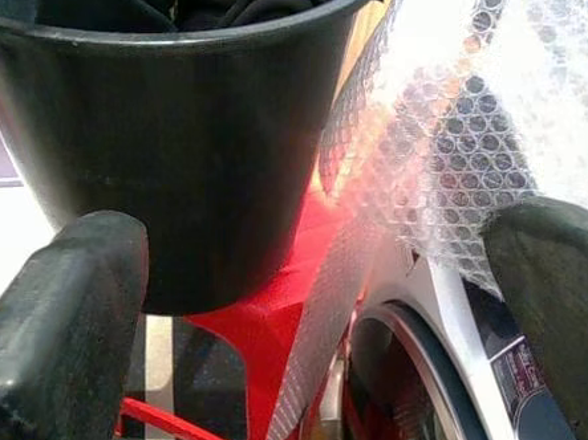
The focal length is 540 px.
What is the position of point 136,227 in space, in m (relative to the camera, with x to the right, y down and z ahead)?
(-0.027, 0.001, 0.092)

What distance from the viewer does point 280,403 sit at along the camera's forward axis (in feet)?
1.604

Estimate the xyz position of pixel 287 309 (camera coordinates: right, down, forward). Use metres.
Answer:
(-0.006, 0.077, 0.461)

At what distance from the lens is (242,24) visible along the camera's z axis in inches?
10.77

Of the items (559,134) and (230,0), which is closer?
(559,134)

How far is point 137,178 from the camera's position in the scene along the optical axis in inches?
11.99

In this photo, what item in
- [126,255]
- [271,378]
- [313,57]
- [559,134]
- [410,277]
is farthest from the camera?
[271,378]

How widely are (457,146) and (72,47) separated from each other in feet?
0.581

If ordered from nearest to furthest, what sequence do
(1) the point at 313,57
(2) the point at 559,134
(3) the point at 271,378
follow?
1. (2) the point at 559,134
2. (1) the point at 313,57
3. (3) the point at 271,378

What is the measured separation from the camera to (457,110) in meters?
0.251

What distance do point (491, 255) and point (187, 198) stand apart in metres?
0.239

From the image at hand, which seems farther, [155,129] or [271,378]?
[271,378]

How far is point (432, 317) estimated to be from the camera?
34.0 cm

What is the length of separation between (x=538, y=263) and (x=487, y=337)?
231 millimetres

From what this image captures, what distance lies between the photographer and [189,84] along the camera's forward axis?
0.837 ft

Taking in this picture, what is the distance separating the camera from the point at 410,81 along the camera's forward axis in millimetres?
267

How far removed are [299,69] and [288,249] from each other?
0.754 ft

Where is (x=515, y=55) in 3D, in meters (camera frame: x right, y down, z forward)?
(0.088, -0.066, 0.217)

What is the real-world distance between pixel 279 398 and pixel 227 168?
0.876ft

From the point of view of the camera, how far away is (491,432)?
1.008 ft

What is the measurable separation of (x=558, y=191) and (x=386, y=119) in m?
0.099

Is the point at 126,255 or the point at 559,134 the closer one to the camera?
the point at 126,255

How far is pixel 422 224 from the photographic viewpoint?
0.983 feet
